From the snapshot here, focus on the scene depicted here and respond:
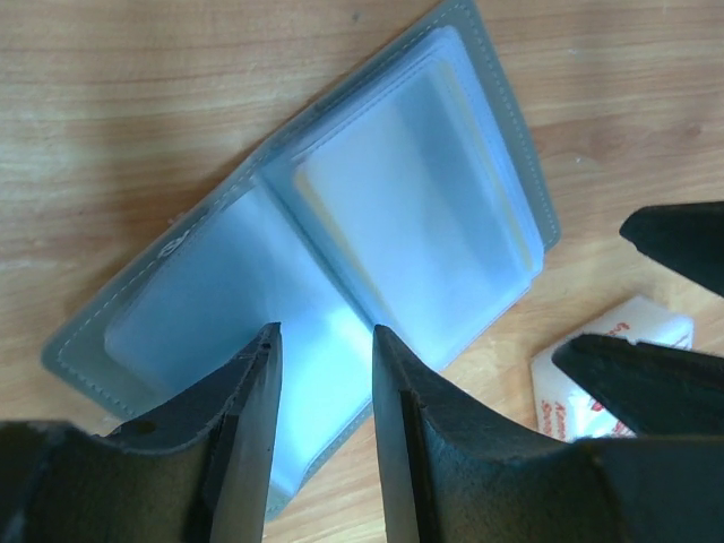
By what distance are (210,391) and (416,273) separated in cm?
8.6

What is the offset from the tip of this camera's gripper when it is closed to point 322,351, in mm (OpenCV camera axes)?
(-2, 7, 12)

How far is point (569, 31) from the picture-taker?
0.560ft

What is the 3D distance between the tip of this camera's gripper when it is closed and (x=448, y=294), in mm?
45

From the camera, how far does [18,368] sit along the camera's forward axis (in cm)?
13.4

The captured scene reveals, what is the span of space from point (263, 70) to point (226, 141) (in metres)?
0.022

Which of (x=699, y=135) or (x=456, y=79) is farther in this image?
(x=699, y=135)

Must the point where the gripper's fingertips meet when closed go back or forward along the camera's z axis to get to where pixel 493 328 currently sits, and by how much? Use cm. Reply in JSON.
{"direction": "forward", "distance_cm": 6.3}

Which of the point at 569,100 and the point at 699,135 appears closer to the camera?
the point at 569,100

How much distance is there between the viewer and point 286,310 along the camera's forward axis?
0.149 m

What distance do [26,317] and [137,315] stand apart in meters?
0.033

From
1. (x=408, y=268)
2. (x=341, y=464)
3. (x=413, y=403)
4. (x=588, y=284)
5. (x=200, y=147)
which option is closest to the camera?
(x=413, y=403)

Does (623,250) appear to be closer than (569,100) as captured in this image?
No

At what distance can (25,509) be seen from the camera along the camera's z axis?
0.093ft

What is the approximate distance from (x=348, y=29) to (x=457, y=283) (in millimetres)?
86

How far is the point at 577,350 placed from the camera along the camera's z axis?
125mm

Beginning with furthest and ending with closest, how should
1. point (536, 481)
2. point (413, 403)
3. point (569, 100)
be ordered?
1. point (569, 100)
2. point (413, 403)
3. point (536, 481)

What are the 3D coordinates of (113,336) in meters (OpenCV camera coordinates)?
(-0.068, 0.018, 0.129)

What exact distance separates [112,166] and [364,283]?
0.257 feet

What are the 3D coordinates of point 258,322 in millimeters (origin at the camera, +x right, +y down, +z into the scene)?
(-31, 16, 146)

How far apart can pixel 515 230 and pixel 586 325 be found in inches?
3.61

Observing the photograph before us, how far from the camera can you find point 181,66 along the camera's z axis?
0.124m

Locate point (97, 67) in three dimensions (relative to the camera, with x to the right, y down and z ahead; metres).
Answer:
(-0.065, -0.050, 0.116)

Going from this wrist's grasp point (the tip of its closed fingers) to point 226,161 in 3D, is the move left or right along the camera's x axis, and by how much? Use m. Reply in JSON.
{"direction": "left", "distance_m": 0.027}

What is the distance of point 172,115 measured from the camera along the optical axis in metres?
0.127

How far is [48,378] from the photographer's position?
13.9 centimetres

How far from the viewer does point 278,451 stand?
6.36 inches
